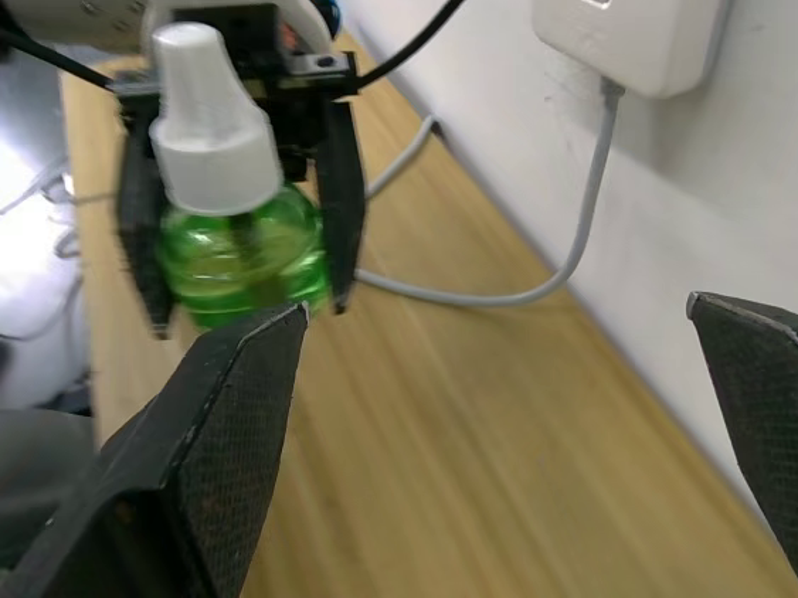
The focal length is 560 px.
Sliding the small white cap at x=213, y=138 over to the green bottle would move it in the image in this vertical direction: down.
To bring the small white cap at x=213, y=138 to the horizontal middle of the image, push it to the right.
